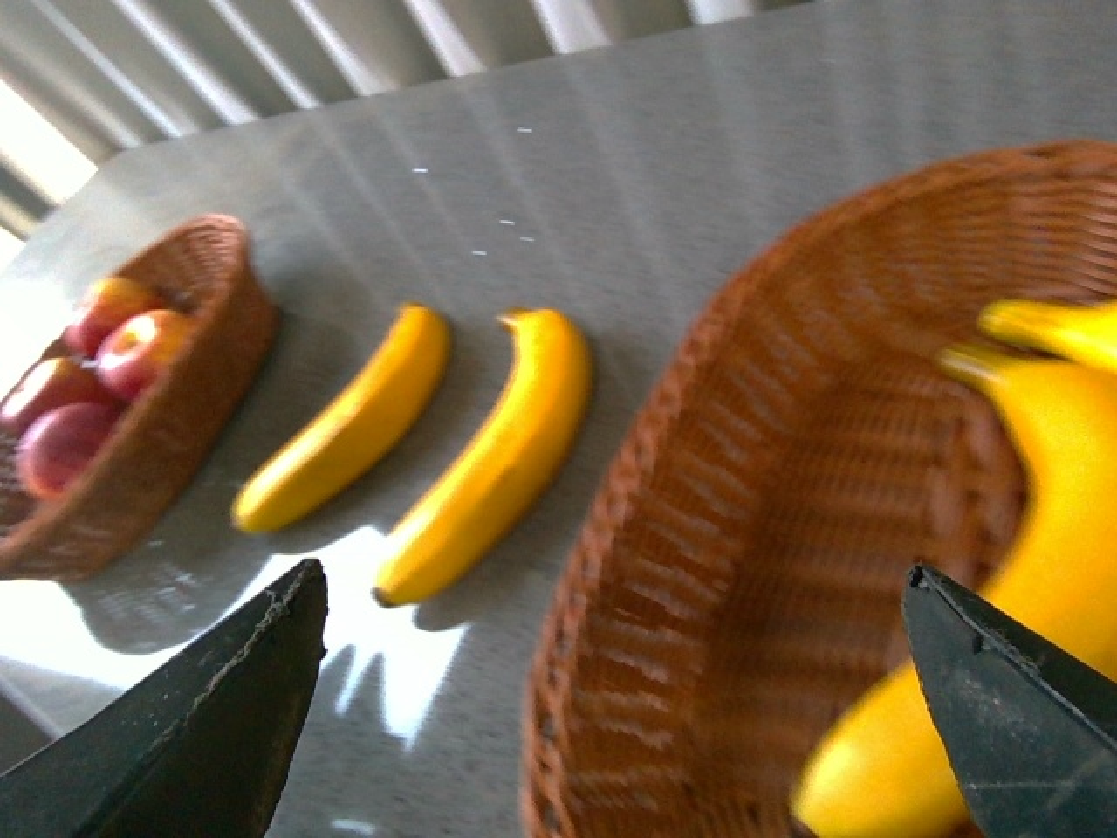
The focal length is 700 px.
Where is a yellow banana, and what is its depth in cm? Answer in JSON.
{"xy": [510, 461], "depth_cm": 33.5}
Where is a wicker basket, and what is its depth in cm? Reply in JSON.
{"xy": [800, 461], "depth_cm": 29.4}
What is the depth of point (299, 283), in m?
0.593
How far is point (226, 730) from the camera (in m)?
0.073
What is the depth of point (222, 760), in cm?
7.3
